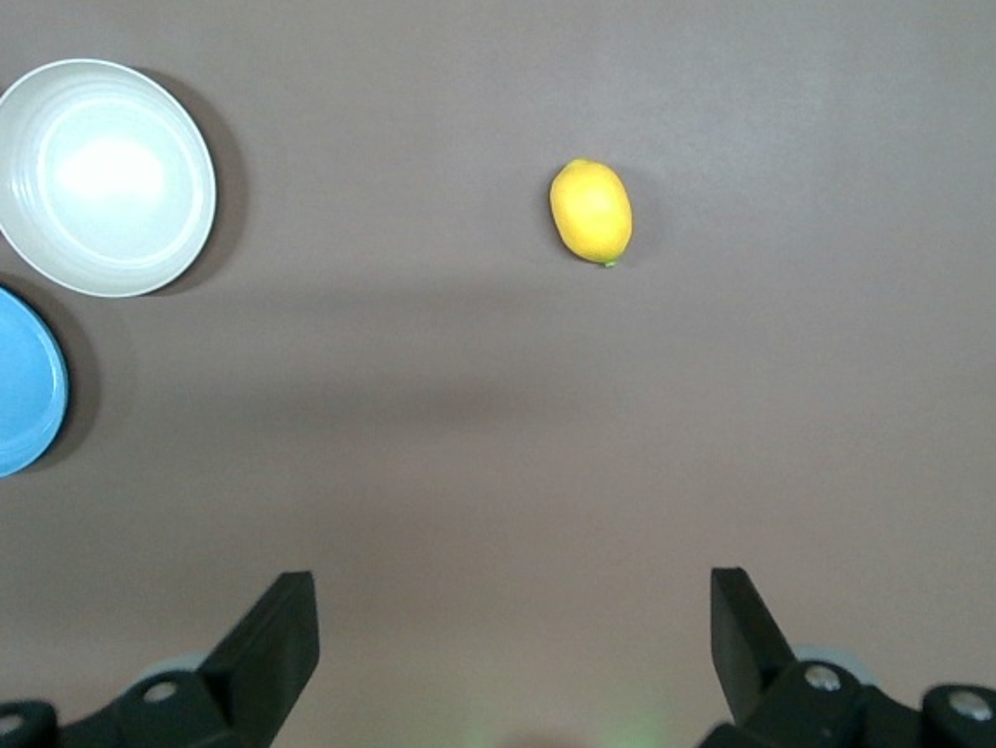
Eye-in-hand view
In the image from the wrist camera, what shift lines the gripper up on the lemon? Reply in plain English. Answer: Go 4.1 cm right and 11.5 cm up.
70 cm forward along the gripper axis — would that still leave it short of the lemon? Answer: No
